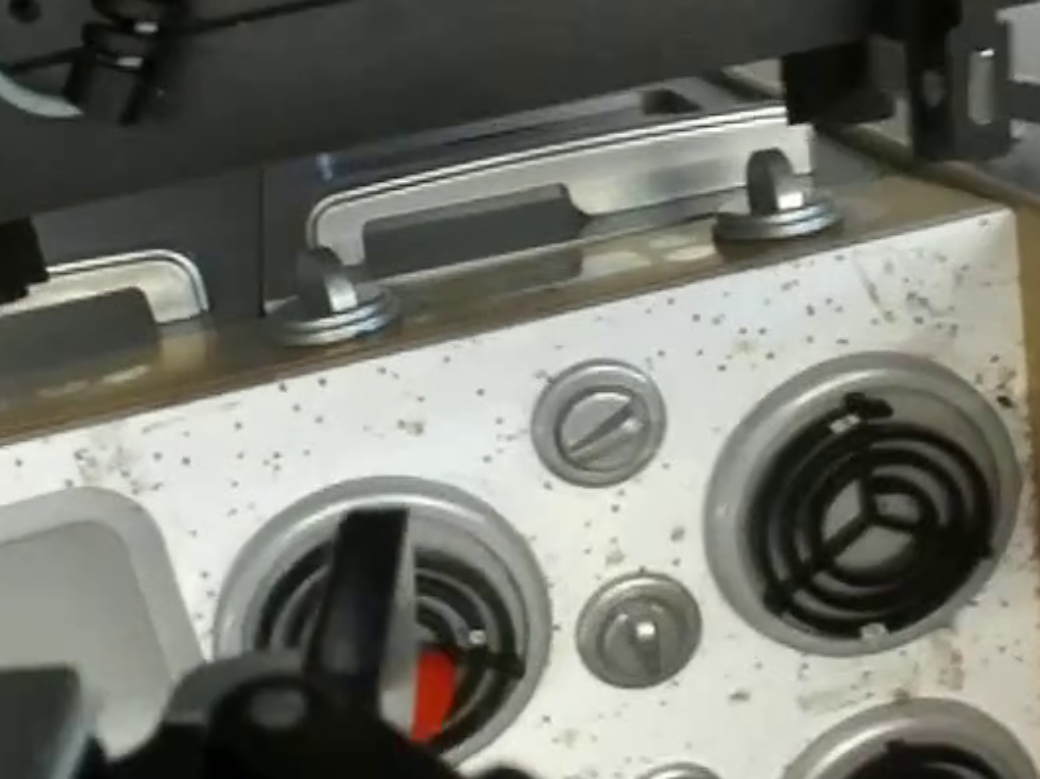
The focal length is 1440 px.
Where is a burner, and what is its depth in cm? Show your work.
Location: (868, 467)
Edge pixels: (747, 619), (974, 392)
Size in the image = √((974 − 747)² + (619 − 392)²) = 321 px
Actual size ≈ 12.7 cm
Depth = focal length × actual size / size in the image = 1440 × 12.7 / 321 = 57.0 cm
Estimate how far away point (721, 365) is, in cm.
55.0
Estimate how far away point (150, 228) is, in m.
0.66
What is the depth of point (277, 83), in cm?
35.2
